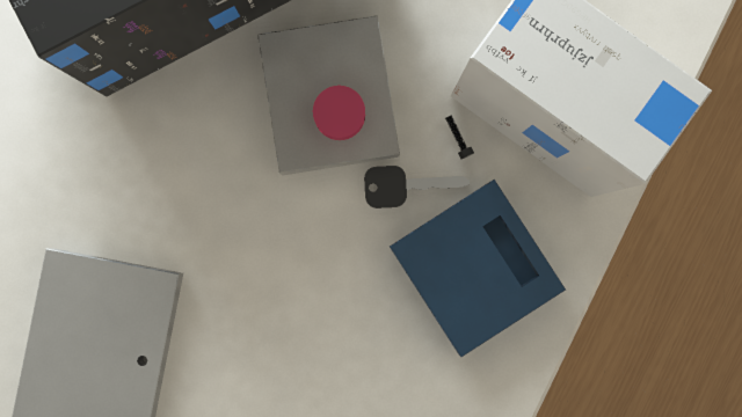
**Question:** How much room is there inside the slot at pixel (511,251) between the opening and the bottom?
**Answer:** 0.3 inches

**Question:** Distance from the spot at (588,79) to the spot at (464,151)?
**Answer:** 4.2 inches

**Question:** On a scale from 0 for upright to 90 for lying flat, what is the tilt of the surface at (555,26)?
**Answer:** 90 degrees

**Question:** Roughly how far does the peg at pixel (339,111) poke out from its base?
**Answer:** 0.5 inches

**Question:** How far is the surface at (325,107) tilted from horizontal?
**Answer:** 0 degrees

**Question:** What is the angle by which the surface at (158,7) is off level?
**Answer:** 90 degrees

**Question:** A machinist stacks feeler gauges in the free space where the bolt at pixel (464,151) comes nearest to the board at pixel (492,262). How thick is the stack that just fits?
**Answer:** 0.6 inches

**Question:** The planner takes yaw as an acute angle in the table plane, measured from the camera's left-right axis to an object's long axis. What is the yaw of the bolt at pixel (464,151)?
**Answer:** 64 degrees

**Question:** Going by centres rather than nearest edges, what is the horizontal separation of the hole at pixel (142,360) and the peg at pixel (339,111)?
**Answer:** 5.7 inches

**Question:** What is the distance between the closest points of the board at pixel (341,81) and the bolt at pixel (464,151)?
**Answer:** 0.9 inches

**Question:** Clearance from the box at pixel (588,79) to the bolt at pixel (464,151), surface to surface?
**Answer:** 0.3 inches

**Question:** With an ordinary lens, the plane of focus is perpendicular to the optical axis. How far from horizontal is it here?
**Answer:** 2 degrees

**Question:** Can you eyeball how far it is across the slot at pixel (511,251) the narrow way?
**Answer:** 0.4 inches

